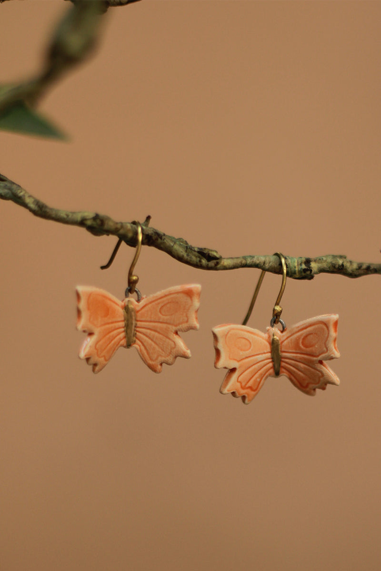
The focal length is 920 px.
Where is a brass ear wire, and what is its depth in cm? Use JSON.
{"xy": [131, 270], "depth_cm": 18.5}
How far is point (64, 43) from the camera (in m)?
0.091
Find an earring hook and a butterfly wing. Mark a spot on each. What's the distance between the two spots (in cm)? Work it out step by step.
Earring hook: pixel (280, 294), depth ≈ 19.4 cm
Butterfly wing: pixel (99, 325), depth ≈ 18.2 cm
Difference across the image ≈ 3.7 cm
Depth difference = 19.4 − 18.2 = 1.2 cm
Total distance = √(difference across the image² + depth difference²) = √(3.7² + 1.2²) = 3.9 cm
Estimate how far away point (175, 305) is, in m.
0.185
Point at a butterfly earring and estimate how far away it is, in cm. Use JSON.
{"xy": [275, 351], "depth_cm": 19.4}
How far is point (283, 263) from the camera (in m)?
0.188
